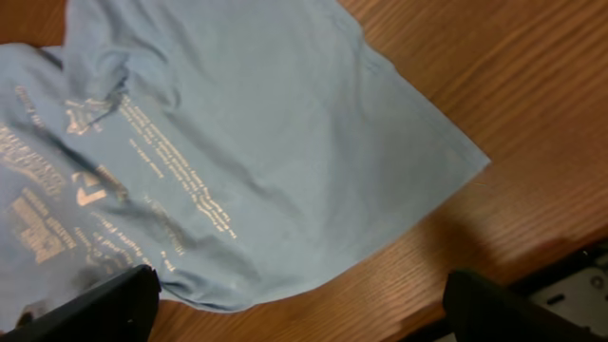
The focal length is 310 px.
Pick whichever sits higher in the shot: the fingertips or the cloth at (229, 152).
the cloth at (229, 152)
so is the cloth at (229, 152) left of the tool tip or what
yep
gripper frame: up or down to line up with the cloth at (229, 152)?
down
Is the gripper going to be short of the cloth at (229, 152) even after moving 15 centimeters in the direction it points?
yep
